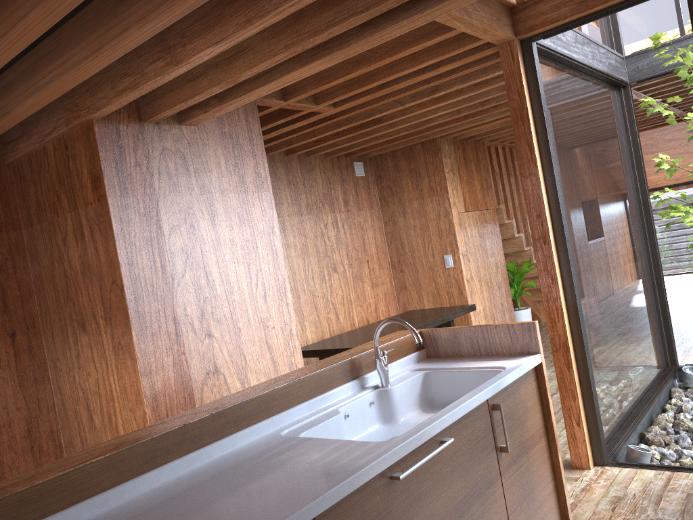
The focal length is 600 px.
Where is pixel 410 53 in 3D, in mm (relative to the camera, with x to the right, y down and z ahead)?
(299, -1156, 3311)

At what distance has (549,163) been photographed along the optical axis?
3155 mm

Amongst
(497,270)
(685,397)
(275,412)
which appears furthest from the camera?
(497,270)

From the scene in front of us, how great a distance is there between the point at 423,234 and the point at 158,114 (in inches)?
146

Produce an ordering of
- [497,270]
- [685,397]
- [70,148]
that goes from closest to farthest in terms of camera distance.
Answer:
[70,148]
[685,397]
[497,270]

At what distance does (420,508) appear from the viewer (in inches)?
67.2

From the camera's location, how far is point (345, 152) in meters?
5.63

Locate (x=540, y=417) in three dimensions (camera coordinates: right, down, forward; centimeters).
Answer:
(74, 62, 243)

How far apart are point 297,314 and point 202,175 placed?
2.36 metres

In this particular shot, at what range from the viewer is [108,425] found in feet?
9.14

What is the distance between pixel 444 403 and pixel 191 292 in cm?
127

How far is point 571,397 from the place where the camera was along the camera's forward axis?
3177 mm

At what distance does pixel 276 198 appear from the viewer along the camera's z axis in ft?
16.8

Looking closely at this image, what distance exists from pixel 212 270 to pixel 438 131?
129 inches

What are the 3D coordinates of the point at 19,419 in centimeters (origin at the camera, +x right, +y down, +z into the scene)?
(-165, 77, 295)

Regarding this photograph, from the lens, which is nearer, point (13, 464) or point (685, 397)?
point (13, 464)

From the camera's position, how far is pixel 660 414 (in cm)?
396

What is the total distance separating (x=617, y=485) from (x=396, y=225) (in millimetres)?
3701

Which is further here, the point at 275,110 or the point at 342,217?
the point at 342,217

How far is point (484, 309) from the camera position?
6.04 meters

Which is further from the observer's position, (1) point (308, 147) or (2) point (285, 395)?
(1) point (308, 147)

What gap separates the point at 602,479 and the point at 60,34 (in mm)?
3084

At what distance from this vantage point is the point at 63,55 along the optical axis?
2.05m
